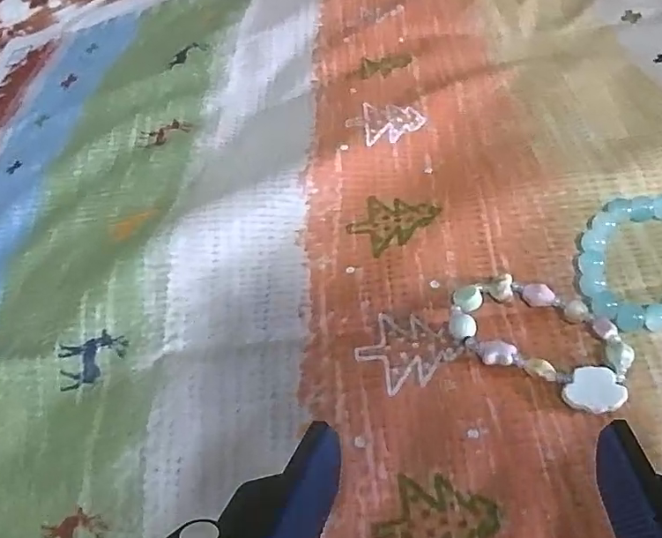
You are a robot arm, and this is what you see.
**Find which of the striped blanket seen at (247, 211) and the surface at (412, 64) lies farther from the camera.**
The surface at (412, 64), it's more distant.

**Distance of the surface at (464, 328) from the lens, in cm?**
The surface at (464, 328) sits about 19.7 centimetres away.

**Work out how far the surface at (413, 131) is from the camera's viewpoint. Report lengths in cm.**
27.7 centimetres or so.

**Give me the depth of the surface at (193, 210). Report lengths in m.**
The surface at (193, 210) sits about 0.270 metres away.

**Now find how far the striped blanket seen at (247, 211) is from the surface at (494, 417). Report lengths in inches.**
It's about 6.0 inches.

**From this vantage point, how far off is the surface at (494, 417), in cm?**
Somewhere near 17.6 centimetres.

